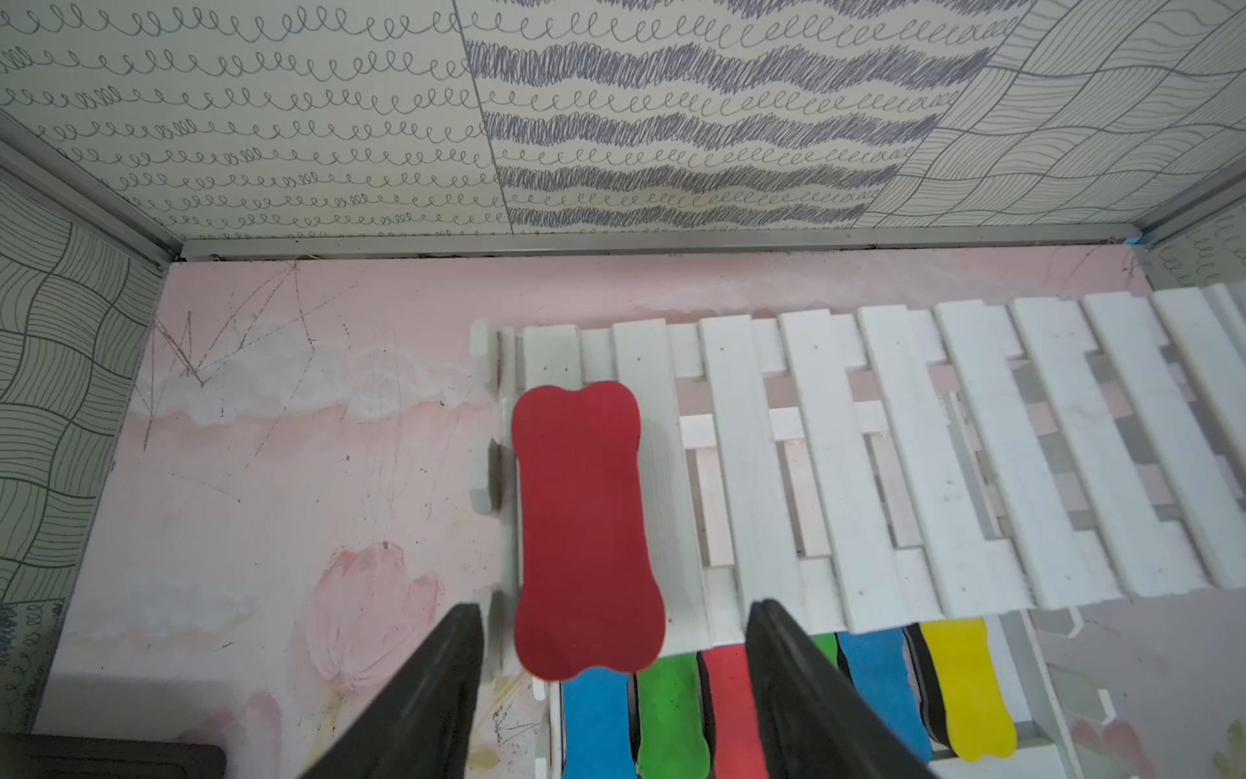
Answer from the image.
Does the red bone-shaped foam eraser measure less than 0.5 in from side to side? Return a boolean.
false
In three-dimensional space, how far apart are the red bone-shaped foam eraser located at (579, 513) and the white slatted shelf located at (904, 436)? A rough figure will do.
about 5 in
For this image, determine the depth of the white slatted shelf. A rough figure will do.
about 6 in
